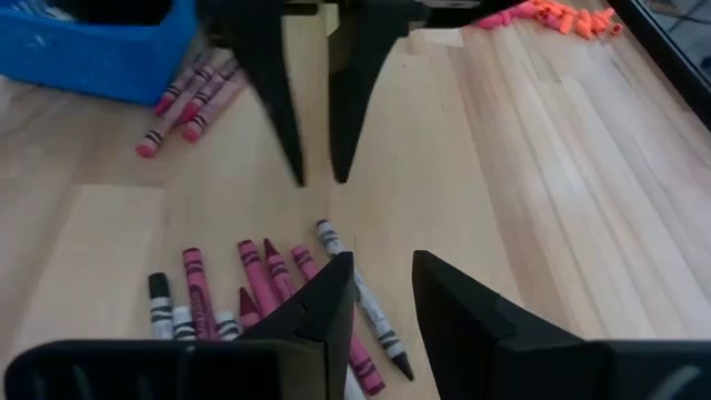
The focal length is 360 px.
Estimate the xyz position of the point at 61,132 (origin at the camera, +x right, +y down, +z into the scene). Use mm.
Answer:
(-165, -39, 202)

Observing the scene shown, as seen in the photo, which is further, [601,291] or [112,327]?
[601,291]

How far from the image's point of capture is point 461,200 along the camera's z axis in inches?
9.39

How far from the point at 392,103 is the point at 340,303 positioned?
22.5 cm

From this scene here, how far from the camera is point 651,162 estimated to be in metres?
0.308

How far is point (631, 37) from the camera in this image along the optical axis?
0.435 m

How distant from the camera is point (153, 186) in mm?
196

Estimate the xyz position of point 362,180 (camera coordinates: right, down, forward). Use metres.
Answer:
(0.006, -0.014, 0.229)

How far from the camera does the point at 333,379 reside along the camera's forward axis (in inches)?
2.73

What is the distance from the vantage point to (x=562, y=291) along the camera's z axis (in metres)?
0.217

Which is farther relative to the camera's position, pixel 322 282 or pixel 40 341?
pixel 40 341

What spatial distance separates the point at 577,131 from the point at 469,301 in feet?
0.990

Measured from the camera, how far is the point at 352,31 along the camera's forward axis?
0.463 feet

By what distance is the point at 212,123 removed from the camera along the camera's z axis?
0.228 m

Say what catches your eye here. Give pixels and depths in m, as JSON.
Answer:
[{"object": "blue tray", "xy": [90, 45], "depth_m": 0.183}]

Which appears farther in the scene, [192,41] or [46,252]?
[192,41]

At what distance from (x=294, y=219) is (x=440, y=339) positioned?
13.5cm

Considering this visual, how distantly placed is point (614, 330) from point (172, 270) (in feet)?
0.816
